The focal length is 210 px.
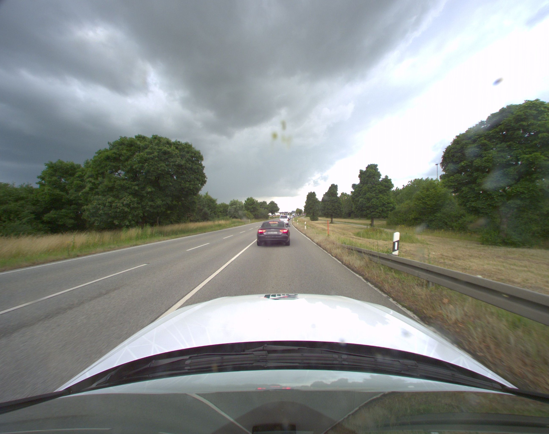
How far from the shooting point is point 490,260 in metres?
11.2

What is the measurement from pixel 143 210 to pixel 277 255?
1648cm

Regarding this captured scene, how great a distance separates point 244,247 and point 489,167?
17281 mm

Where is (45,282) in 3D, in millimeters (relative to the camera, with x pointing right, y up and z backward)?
(-5768, -1635, -5081)

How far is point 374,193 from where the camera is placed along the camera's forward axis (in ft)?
104

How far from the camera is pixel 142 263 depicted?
7.19 metres

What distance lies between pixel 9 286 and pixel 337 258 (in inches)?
352

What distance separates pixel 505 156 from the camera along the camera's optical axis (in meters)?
13.8

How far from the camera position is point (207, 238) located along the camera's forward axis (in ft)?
54.3

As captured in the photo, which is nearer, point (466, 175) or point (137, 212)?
point (466, 175)

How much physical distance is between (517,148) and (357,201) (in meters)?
20.2

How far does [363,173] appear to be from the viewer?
3390cm

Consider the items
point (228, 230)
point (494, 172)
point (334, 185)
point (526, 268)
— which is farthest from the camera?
point (334, 185)

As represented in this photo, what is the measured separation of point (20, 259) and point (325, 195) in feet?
168

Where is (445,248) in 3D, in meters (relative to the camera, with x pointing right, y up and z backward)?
(11.97, -2.31, -14.72)

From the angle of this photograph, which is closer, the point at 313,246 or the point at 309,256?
the point at 309,256

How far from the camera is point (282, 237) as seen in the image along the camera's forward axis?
10283 mm

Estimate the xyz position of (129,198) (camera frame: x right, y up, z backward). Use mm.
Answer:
(-12989, 1459, -17956)

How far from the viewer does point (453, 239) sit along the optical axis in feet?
63.1

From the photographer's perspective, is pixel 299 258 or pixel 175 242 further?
pixel 175 242

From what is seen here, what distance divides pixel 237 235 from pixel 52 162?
2493cm

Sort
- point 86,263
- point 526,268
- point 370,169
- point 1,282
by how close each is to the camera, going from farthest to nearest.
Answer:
1. point 370,169
2. point 526,268
3. point 86,263
4. point 1,282

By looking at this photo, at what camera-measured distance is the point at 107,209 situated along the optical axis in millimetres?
17191
